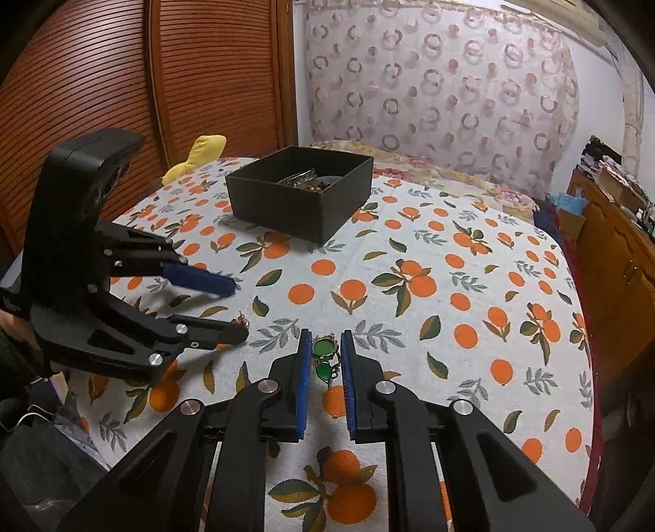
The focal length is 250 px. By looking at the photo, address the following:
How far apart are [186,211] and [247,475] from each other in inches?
14.29

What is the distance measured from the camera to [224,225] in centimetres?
28.3

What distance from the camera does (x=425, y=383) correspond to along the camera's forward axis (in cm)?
14.3

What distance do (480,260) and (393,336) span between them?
14.1 centimetres

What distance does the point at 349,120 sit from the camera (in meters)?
1.905

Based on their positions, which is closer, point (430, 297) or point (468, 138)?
point (430, 297)

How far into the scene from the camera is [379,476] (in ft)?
0.339

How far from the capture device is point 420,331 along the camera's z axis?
0.565 feet

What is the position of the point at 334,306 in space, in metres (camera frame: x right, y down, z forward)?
(0.007, 0.023, 0.193)

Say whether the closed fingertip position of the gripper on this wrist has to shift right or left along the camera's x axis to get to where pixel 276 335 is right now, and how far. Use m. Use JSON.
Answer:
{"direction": "left", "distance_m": 0.036}

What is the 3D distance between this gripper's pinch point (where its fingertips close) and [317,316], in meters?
0.058

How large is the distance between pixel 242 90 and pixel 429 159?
1.541 metres

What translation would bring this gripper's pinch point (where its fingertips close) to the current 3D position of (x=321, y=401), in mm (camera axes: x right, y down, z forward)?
(-4, 39, 10)

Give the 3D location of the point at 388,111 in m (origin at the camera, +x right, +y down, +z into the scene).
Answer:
(0.509, -1.346, 1.703)

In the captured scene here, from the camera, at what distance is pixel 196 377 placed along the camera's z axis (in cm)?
14.8

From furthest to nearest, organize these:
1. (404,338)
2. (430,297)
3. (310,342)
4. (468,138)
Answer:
(468,138) → (430,297) → (404,338) → (310,342)

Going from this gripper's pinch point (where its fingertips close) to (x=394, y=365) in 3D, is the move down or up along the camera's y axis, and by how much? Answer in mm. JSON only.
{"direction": "down", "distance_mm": 22}

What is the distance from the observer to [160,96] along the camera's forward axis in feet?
1.899

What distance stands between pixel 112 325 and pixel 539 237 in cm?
46.7

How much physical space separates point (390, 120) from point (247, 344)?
2.145 m

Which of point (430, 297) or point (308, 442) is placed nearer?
point (308, 442)

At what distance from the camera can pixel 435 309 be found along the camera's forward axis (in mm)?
187

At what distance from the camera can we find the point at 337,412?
134 mm

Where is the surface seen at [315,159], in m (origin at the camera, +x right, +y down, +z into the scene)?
(-0.015, -0.160, 0.321)

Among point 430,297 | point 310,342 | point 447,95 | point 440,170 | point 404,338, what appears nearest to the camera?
point 310,342

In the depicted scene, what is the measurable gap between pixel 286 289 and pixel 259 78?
1279 millimetres
